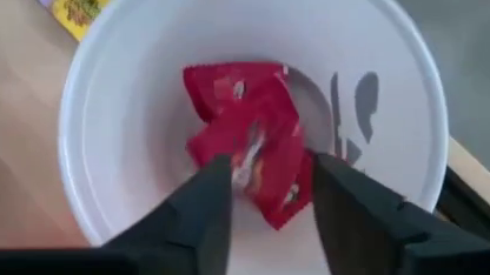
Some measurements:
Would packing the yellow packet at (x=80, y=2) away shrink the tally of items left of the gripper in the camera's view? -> yes
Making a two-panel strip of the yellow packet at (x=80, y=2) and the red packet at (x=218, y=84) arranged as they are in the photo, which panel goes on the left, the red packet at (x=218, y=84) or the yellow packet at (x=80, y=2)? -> the yellow packet
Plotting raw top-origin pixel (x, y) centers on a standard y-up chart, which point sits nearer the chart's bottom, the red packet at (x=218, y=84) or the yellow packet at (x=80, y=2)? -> the yellow packet
